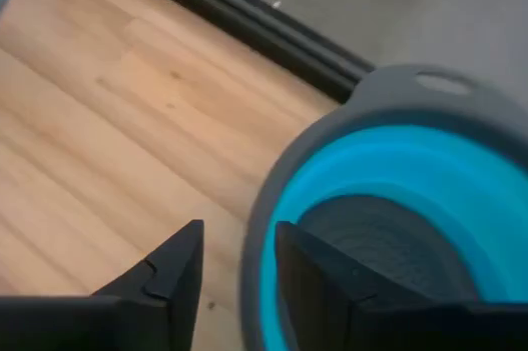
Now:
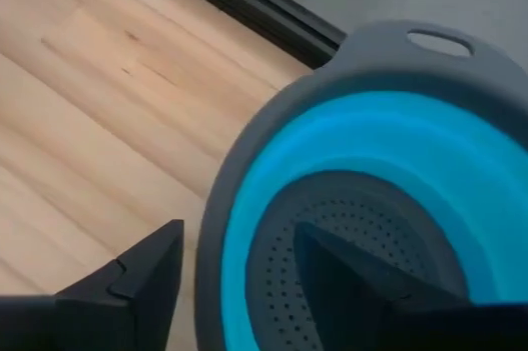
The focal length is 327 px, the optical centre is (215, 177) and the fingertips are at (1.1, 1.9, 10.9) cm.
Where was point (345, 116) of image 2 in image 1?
[367, 148]
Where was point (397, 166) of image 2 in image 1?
[412, 193]
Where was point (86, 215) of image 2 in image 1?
[134, 230]
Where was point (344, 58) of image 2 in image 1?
[363, 97]
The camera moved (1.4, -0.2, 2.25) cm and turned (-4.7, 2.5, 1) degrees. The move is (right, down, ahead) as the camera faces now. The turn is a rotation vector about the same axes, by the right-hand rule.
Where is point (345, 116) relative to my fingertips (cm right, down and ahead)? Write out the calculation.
Match in image 1: (367, 148)
Lens distortion: small
Corrected for the turn = (367, 148) rotated by (4.7, -2.5, -1) degrees = (351, 119)
Shift in x = 351 - 345 = 6 px, too small to triangulate
Estimated depth: about 15.6 cm
Right of the camera = (x - centre x) * depth / focal length = (345 - 215) * 15.6 / 327 = 6.2 cm
Down from the camera = (y - centre y) * depth / focal length = (116 - 177) * 15.6 / 327 = -2.9 cm
Offset = (right, down, depth) - fingertips = (6.2, -2.9, 15.6) - (1.1, 1.9, 10.9) = (5.1, -4.8, 4.7) cm
If I closed now, would that point be between the fingertips? no
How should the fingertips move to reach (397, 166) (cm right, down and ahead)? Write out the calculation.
Match in image 1: (412, 193)
Lens distortion: small
Corrected for the turn = (412, 193) rotated by (4.7, -2.5, -1) degrees = (393, 163)
Shift in x = 393 - 397 = -4 px, too small to triangulate
Estimated depth: about 17.2 cm
Right of the camera = (x - centre x) * depth / focal length = (397 - 215) * 17.2 / 327 = 9.6 cm
Down from the camera = (y - centre y) * depth / focal length = (166 - 177) * 17.2 / 327 = -0.6 cm
Offset = (right, down, depth) - fingertips = (9.6, -0.6, 17.2) - (1.1, 1.9, 10.9) = (8.5, -2.5, 6.3) cm
If I closed now, would that point be between the fingertips? no
